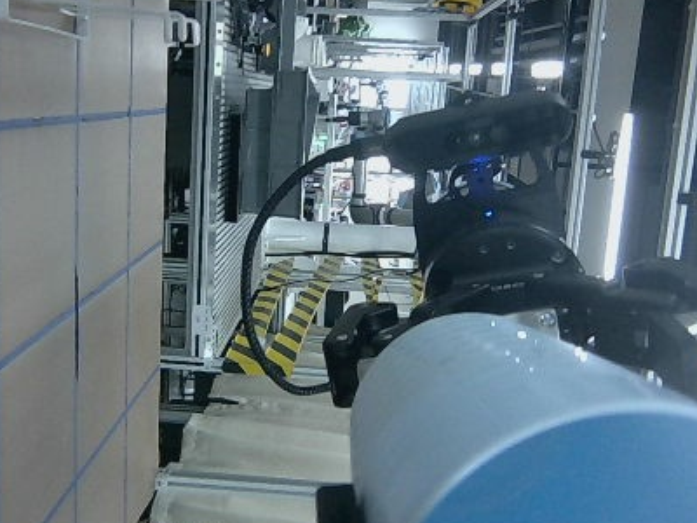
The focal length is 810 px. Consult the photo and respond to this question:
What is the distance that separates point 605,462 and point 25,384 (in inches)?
32.48

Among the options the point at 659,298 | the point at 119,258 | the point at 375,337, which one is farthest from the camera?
the point at 119,258

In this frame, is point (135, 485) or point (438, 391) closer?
point (438, 391)

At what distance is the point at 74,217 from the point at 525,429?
0.949 metres

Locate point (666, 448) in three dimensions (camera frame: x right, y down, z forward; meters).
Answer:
(0.061, 0.036, 0.159)

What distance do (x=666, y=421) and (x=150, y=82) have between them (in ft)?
4.130

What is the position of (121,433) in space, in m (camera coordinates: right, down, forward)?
(-0.368, 0.278, 1.293)

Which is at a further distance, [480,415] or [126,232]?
[126,232]

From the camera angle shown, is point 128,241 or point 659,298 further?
point 128,241

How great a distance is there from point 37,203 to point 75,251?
0.150 m

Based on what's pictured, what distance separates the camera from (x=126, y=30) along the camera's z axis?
45.29 inches

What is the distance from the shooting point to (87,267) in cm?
106.2

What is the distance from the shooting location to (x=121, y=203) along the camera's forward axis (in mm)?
1191

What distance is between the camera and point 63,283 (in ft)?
3.192

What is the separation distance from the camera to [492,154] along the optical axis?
1.204ft

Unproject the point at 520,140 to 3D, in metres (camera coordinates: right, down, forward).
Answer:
(0.076, -0.054, 0.364)

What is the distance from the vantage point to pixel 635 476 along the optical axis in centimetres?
16.4

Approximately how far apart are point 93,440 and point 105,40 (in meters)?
0.560

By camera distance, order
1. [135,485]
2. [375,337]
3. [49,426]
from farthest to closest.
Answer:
[135,485] → [49,426] → [375,337]

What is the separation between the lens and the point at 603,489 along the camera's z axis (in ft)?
0.550

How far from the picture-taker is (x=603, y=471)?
6.53 inches

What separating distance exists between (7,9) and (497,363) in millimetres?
742

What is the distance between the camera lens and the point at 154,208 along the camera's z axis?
1.395 metres
